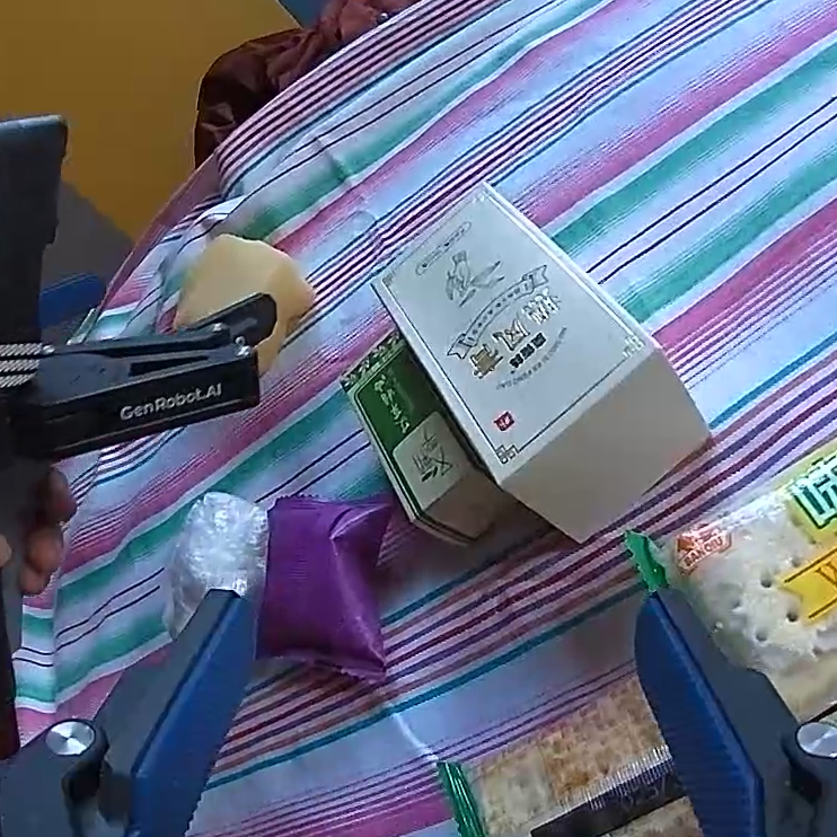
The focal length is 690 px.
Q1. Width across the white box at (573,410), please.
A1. 0.051 m

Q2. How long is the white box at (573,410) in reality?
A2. 0.105 m

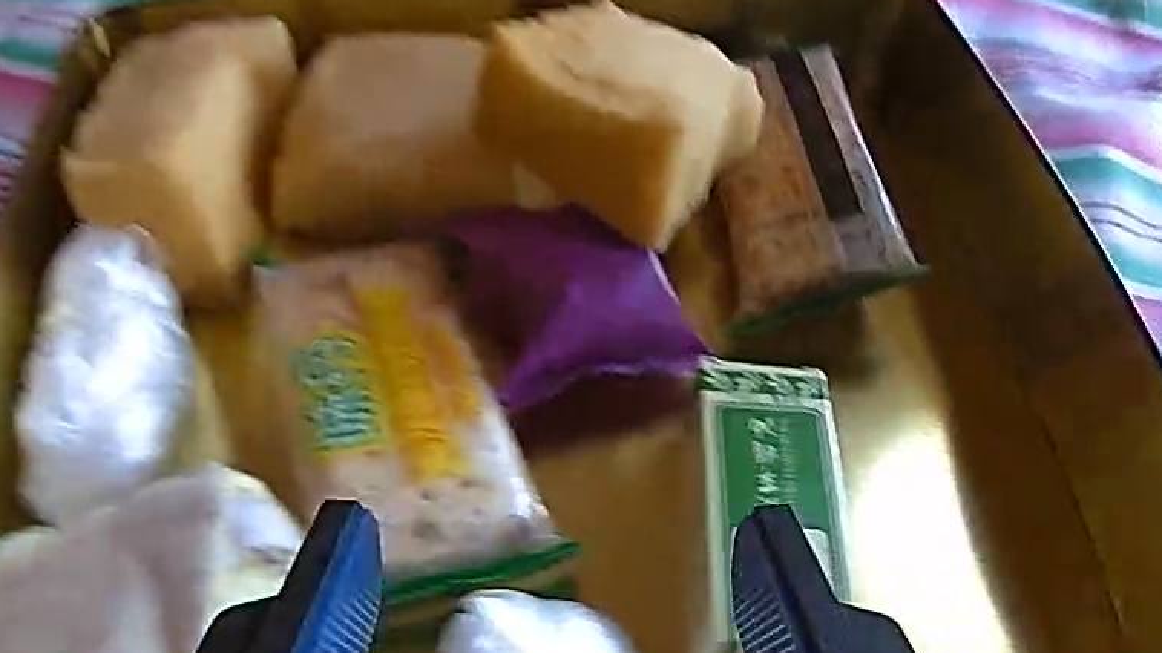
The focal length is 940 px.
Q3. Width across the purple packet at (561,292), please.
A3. 0.051 m

